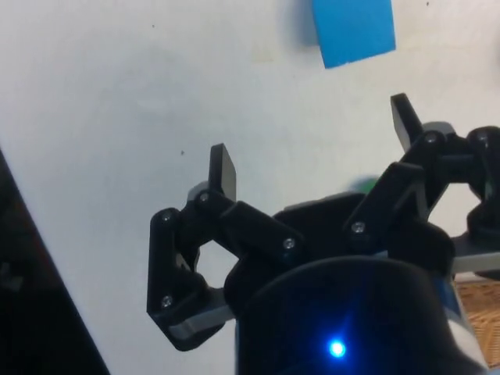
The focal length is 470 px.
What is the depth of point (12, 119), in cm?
42.6
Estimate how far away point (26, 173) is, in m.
0.460
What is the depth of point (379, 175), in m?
0.447
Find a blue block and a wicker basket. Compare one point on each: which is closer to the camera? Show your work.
Blue block: at (355, 29), depth ~ 32.0 cm
Wicker basket: at (480, 296), depth ~ 50.3 cm
Comparison: 32.0 < 50.3
Closer to the camera: blue block
